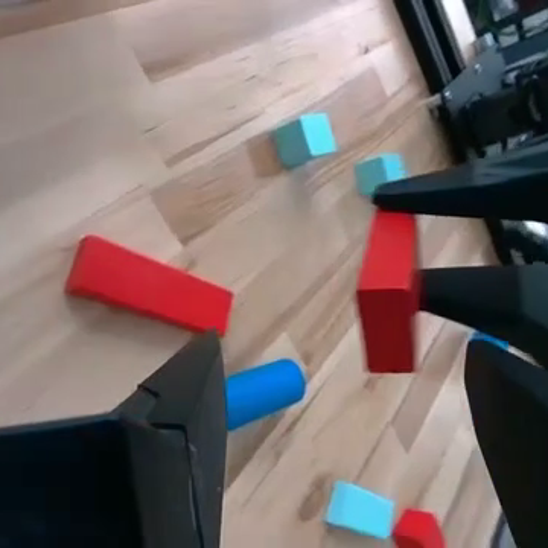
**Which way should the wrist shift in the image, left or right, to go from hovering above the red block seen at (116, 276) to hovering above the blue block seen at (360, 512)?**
Right.

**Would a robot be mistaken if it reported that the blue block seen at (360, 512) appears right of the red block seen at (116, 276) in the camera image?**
No.

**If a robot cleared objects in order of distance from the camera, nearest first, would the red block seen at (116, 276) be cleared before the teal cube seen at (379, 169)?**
Yes.

